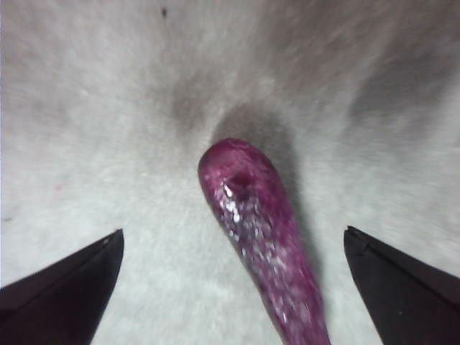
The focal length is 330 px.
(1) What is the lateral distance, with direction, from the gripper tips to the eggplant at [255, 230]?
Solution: 1.0 cm to the right
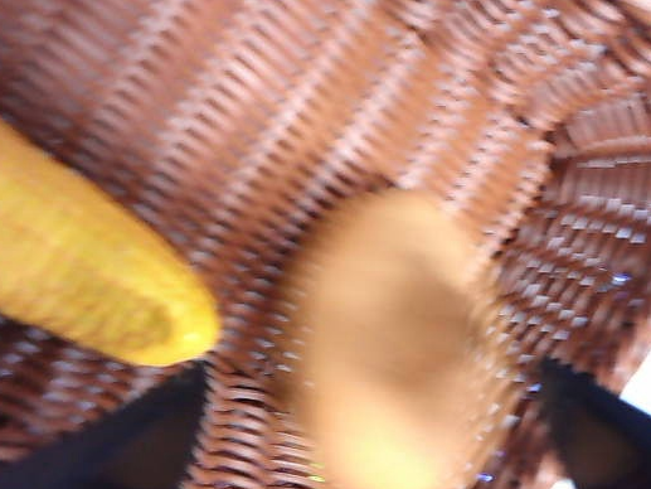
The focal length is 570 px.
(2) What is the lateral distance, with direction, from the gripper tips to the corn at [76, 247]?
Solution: 8.3 cm to the left
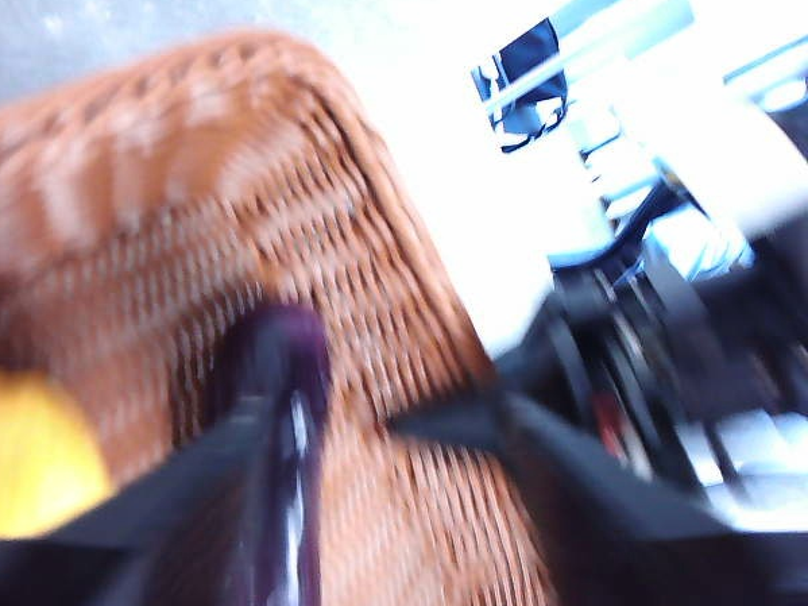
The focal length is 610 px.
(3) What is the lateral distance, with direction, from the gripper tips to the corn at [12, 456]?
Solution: 10.8 cm to the left
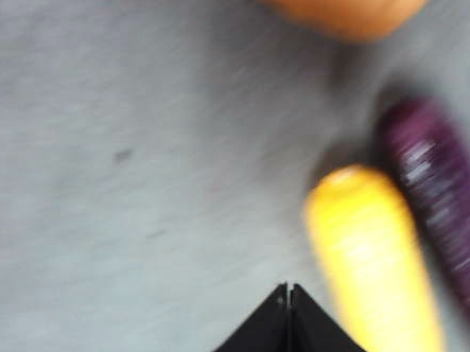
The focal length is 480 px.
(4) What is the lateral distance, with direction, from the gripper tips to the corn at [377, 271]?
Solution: 3.9 cm to the right
